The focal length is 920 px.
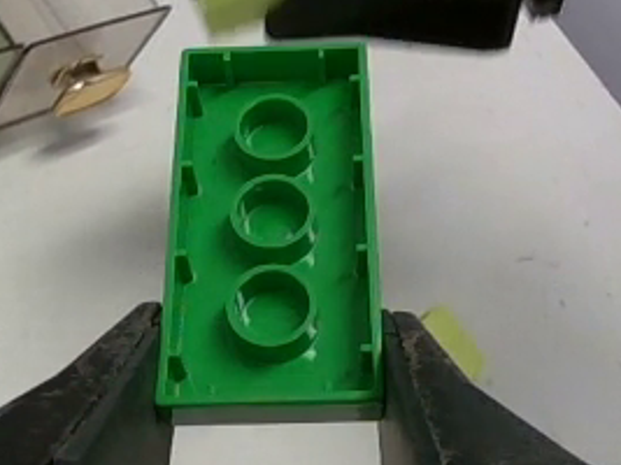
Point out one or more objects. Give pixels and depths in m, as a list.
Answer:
- glossy bright green brick (270, 219): 0.145 m

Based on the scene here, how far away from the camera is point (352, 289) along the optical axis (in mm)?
138

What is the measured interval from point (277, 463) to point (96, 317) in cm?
10.4

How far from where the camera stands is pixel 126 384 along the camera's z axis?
0.109 meters

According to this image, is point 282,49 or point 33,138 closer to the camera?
point 282,49

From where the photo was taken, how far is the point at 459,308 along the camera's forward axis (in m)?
0.524

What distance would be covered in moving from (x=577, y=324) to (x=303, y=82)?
1.516 feet

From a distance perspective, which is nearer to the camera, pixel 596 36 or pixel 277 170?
pixel 277 170

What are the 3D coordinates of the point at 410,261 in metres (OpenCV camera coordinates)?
(0.057, 0.016, 0.519)

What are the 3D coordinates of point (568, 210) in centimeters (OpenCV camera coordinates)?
(17.9, -1.5, 63.2)

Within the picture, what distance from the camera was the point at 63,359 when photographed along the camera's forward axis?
1.232 ft

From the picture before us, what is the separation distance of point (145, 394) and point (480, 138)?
20.48 inches

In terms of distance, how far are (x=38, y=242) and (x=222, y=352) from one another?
0.920ft

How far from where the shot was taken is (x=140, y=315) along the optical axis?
0.141 m

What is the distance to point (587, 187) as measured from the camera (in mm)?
659

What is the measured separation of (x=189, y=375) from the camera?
13.1 centimetres

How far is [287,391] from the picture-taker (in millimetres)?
129

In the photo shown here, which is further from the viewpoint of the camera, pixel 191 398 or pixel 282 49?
pixel 282 49
